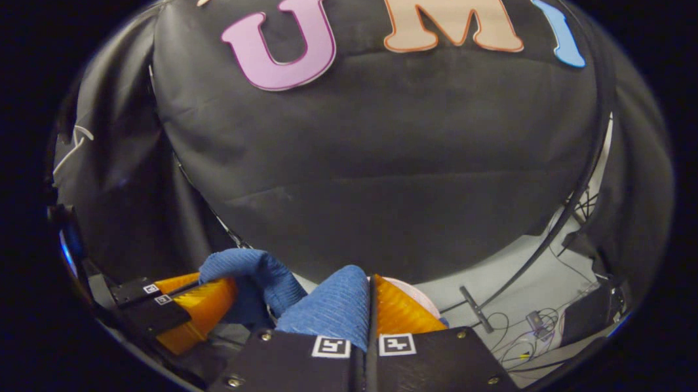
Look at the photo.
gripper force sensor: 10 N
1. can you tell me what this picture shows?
a fisheye view of two grippers with orange fingers and a blue piece of fabric, in front of a black backdrop with colorful letters on it.
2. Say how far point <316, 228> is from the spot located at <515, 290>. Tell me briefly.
About 1.010 m apart.
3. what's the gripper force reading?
10 N
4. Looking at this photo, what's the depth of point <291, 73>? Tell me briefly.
It's roughly 0.381 m from the lens.
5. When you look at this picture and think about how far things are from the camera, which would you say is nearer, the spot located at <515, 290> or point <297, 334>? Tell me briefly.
The nearer one is point <297, 334>.
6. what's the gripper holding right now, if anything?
a blue ribbed cloth
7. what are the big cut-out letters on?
a black cloth backdrop
